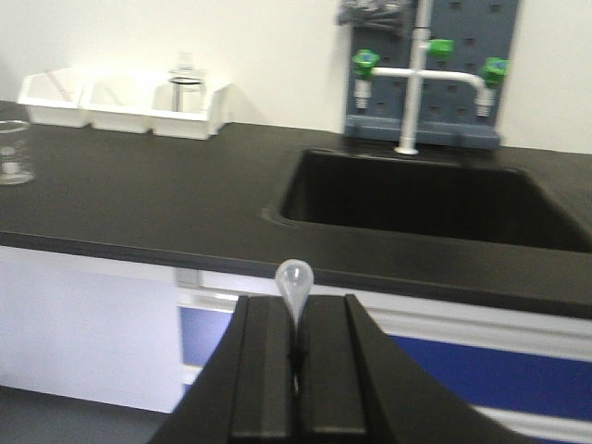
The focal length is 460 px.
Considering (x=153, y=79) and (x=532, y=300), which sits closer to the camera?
(x=532, y=300)

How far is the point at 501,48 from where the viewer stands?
1.144 metres

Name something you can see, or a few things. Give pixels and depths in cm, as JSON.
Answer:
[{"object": "pipette", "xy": [295, 280], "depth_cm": 12.8}]

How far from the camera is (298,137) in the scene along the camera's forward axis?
1228mm

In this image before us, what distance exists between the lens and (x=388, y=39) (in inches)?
45.58

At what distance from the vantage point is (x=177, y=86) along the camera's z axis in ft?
3.760

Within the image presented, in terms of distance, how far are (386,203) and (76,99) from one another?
0.812 metres

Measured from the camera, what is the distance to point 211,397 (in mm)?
81

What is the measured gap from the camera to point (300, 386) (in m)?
0.090

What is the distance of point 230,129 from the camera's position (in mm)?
1256

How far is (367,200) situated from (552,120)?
1.825 ft

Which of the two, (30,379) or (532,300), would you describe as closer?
(532,300)

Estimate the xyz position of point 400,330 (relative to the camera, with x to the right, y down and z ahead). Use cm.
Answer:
(14.4, 17.1, 63.5)

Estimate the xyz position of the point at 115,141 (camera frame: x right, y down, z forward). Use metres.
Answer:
(-0.432, -0.159, 1.096)

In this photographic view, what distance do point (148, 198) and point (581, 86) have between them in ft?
3.614

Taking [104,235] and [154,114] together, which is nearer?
[104,235]

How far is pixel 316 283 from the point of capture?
617mm

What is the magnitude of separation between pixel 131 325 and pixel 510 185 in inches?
38.77
